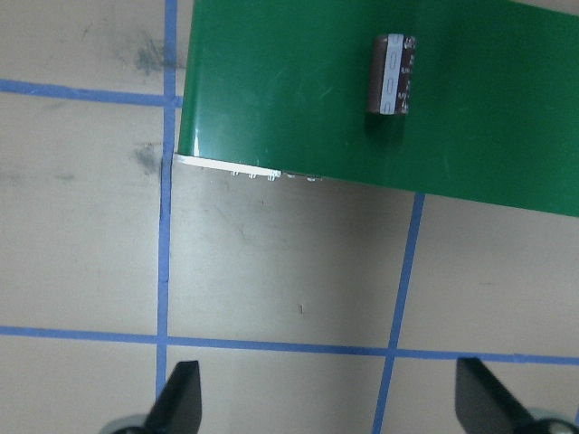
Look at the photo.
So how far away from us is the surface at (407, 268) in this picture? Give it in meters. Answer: 0.426 m
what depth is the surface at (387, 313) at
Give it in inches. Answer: 17.2 in
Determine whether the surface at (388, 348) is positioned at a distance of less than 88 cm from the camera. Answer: yes
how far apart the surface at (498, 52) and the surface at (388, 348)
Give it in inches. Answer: 11.9 in
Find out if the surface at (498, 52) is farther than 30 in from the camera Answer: no
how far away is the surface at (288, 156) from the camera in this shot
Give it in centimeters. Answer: 31.7 cm
